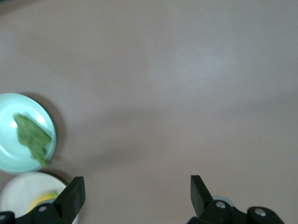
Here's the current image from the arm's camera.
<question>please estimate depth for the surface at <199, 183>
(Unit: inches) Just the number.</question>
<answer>5.2</answer>
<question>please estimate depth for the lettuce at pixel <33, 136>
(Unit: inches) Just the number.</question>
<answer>17.7</answer>
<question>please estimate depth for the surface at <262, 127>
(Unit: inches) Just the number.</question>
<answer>18.3</answer>
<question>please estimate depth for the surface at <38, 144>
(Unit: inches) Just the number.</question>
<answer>17.8</answer>
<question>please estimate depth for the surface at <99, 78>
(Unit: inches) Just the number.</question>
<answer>17.9</answer>
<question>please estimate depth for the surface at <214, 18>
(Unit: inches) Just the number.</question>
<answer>16.9</answer>
